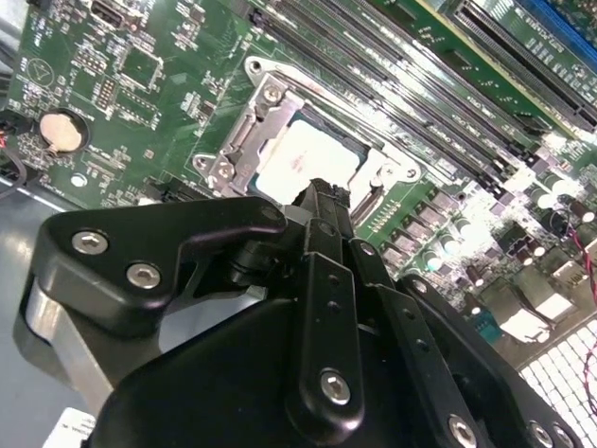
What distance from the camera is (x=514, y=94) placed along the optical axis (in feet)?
0.490

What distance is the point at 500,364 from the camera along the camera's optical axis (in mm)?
95

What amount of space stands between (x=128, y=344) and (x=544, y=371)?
221mm

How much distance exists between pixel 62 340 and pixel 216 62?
5.53 inches

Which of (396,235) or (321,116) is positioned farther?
(396,235)

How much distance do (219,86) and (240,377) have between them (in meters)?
0.147

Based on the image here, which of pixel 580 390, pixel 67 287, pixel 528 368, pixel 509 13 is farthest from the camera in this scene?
pixel 528 368

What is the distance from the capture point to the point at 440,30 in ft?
0.453

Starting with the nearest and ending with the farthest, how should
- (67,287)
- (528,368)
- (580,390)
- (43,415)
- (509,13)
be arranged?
(67,287) < (43,415) < (509,13) < (580,390) < (528,368)

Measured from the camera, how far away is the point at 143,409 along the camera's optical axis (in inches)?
2.06

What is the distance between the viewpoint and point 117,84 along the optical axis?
17.7 centimetres

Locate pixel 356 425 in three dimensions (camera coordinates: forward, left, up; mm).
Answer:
(60, -9, -32)

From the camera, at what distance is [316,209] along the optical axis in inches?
5.29

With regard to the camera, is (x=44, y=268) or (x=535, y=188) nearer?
(x=44, y=268)

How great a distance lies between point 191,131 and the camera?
0.615 feet

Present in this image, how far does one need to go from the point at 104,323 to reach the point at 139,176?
150mm

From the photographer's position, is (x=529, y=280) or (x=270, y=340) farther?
(x=529, y=280)

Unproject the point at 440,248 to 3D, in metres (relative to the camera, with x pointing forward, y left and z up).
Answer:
(0.217, -0.082, -0.014)

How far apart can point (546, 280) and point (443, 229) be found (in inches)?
2.45

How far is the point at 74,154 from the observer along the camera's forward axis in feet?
0.640

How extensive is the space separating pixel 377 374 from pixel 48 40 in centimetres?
19.6

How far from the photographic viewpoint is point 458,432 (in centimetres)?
6.4

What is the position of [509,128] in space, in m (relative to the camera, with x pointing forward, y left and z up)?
(0.180, -0.102, 0.046)
